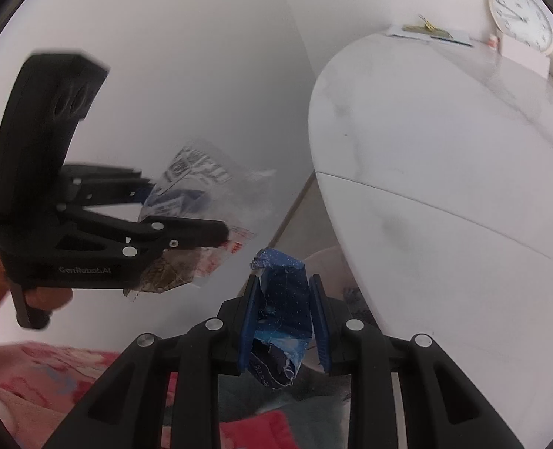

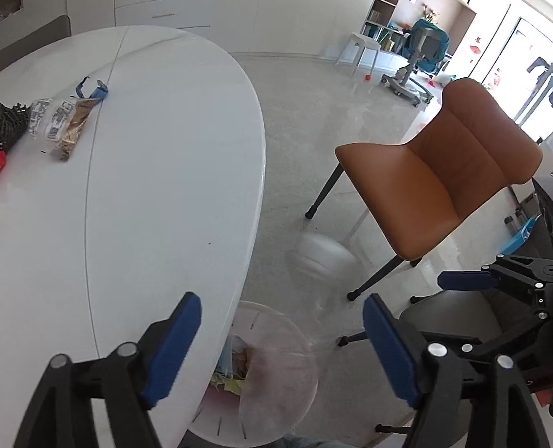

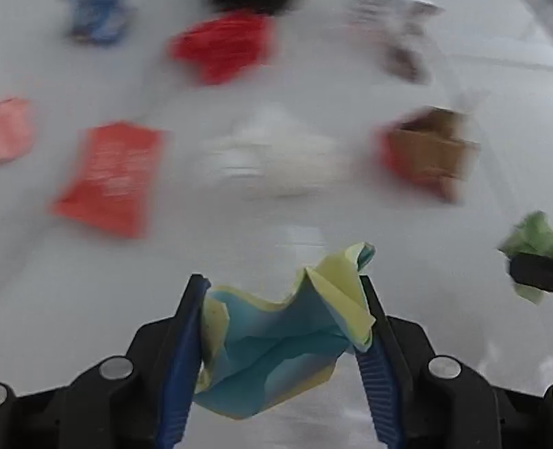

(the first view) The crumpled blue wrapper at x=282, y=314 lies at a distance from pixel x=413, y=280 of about 14.5 centimeters.
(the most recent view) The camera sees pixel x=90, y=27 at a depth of 30.0 centimeters.
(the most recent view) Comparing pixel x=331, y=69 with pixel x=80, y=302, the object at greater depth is pixel x=331, y=69.
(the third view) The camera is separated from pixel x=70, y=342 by 21.6 centimeters.
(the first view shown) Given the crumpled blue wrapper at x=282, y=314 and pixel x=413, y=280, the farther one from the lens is pixel x=413, y=280.
